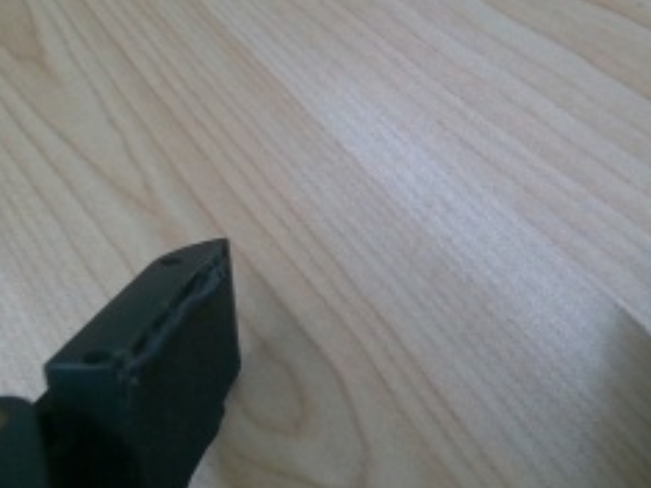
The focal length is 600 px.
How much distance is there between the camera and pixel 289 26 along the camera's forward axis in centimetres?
14.5

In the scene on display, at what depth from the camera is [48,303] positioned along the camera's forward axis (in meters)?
0.116

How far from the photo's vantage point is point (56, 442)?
0.064m

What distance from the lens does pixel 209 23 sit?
0.483 feet

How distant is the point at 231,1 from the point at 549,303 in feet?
0.345

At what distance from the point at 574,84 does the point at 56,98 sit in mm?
115

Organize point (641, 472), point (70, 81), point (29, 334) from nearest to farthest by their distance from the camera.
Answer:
point (641, 472) → point (29, 334) → point (70, 81)

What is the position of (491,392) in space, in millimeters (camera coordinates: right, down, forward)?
(28, 25, 99)

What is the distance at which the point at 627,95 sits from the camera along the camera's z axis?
125 millimetres

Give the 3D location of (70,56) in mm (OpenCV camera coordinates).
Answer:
(-58, -43, 146)

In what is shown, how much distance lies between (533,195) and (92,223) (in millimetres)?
87

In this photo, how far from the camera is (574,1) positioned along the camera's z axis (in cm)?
14.0

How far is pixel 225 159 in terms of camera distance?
0.419 ft

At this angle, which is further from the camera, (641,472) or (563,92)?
(563,92)

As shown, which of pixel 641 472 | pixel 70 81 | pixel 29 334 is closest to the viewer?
pixel 641 472

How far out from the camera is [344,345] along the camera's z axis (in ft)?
0.348

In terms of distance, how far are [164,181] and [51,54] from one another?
4.9 cm

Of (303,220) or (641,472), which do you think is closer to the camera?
(641,472)

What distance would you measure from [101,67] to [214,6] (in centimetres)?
3.0

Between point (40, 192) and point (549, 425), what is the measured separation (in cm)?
10.7

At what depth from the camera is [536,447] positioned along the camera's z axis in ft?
0.309

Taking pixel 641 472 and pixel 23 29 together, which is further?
pixel 23 29

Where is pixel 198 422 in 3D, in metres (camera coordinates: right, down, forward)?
(-0.015, 0.022, 0.077)
